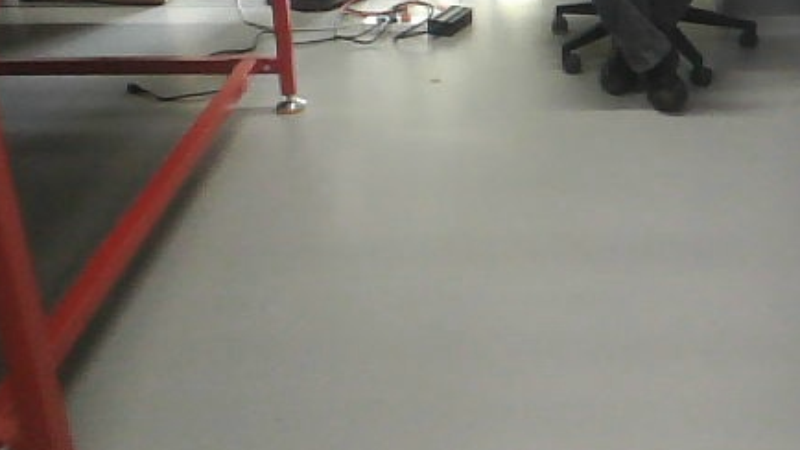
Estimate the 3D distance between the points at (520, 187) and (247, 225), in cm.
60.3
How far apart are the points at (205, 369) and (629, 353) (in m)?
0.698
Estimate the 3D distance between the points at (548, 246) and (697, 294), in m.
0.303
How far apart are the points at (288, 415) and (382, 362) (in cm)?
18.4
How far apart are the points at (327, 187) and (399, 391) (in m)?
0.713
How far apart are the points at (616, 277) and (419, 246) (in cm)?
39.9
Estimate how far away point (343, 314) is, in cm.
161.3
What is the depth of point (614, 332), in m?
1.527
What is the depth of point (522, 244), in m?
1.839
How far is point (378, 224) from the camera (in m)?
1.899
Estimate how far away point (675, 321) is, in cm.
156.5
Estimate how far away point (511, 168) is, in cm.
213.7
